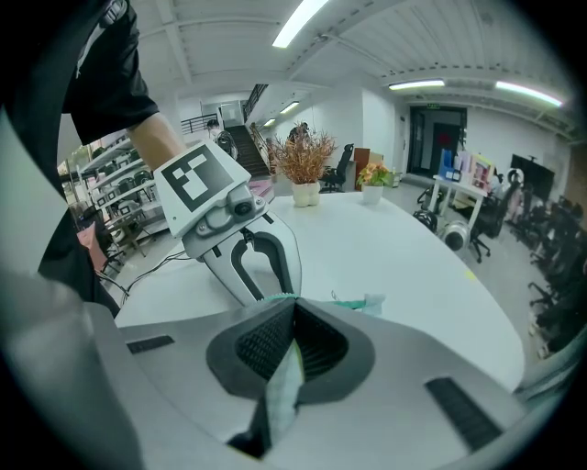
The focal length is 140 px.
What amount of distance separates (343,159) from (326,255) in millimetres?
2979

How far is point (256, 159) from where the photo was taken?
5045 millimetres

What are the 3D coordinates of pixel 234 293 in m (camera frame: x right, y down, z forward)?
(-0.060, 0.059, 0.123)

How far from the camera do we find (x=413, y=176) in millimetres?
3427

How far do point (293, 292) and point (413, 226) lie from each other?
377 mm

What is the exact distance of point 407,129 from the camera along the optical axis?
9.674ft

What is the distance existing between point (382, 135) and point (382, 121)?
342mm

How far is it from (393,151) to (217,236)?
4546 mm

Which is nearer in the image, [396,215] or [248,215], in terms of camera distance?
[248,215]

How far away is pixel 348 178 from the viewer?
2.953m

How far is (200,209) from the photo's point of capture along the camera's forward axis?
10.8 centimetres

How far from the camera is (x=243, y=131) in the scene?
5.050 meters

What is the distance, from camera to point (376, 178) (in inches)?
15.74

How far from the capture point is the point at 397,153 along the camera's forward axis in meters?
3.210

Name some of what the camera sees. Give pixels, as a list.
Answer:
- thin fabric (285, 390)

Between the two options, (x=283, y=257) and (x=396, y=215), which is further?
(x=396, y=215)

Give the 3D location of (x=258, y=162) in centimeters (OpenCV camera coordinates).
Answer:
(-146.8, -279.4, 503.5)

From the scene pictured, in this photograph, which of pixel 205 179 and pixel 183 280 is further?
pixel 183 280
